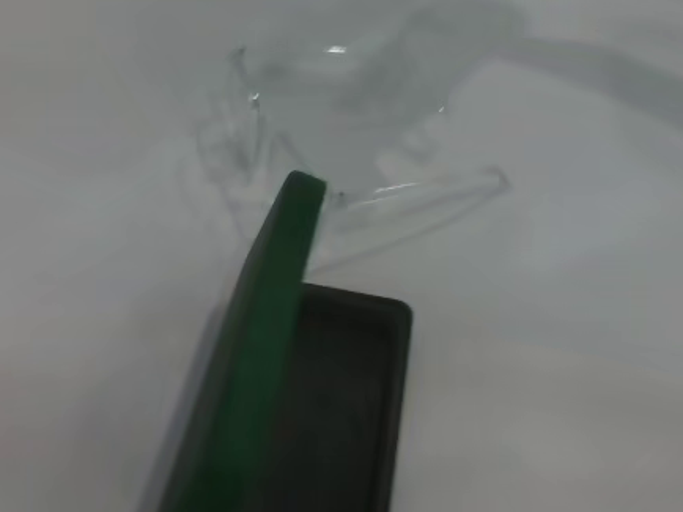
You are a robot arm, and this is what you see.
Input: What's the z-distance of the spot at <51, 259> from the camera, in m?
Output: Estimated at 0.448 m.
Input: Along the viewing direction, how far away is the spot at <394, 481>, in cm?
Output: Depth: 38.1 cm.
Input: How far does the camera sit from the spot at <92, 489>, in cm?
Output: It's roughly 35.8 cm from the lens.
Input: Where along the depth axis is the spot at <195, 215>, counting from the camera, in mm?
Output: Somewhere near 486 mm.
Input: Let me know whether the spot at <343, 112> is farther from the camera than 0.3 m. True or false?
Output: true
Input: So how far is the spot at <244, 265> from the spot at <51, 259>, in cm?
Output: It comes to 9.2 cm.
